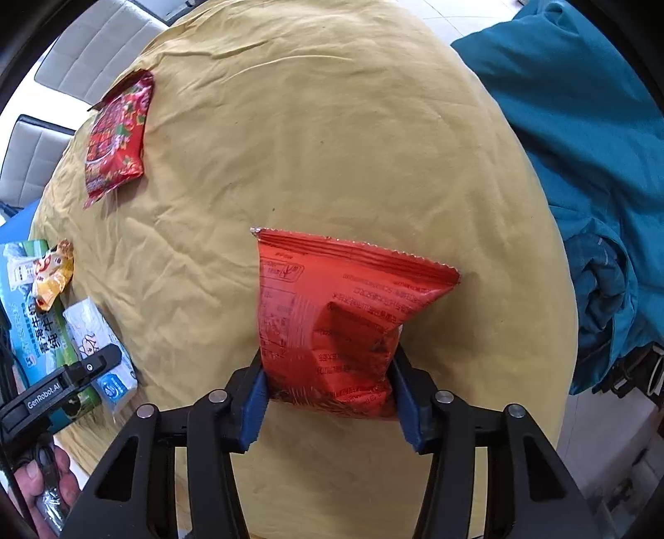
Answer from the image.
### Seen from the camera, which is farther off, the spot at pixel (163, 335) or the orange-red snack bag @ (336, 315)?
The spot at pixel (163, 335)

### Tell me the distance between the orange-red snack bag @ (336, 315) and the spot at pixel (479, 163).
About 4 inches

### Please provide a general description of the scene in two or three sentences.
A black two-jaw gripper is positioned over a surface covered with a wrinkled yellowish cloth, with a packet between its jaws. Several other packaged items lie towards the left, where part of a person's hand is also visible. Blue-green fabric lies to the right, and grey padded furniture appears at the upper left.

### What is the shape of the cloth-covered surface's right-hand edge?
The right-hand edge of the surface is curved.

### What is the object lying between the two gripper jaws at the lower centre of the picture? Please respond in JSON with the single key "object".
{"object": "red packet"}

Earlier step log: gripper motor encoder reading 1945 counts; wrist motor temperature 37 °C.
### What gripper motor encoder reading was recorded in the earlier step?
The recorded gripper motor encoder reading was 1945 counts.

